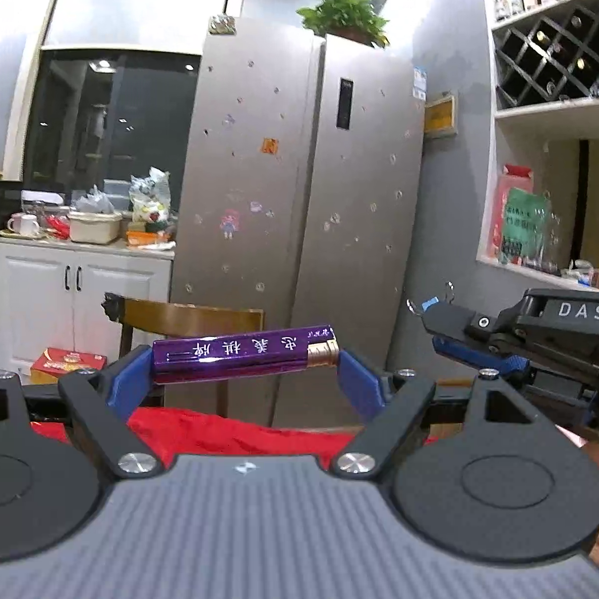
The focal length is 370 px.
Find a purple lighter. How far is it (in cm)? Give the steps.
Location: (296, 349)
Opposite edges: (153, 363), (338, 346)
Span in pixels = √((338 − 153)² + (363 − 346)²) = 186 px
Real span ≈ 7.7 cm
Depth = focal length × real span / span in pixels = 370 × 7.7 / 186 = 15.3 cm
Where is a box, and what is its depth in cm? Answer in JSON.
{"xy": [56, 362], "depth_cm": 153.3}
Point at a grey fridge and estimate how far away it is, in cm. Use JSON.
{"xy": [298, 204], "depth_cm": 133.6}
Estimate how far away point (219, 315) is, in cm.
102.8
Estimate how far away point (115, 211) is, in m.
1.78
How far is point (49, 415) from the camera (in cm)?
8.6
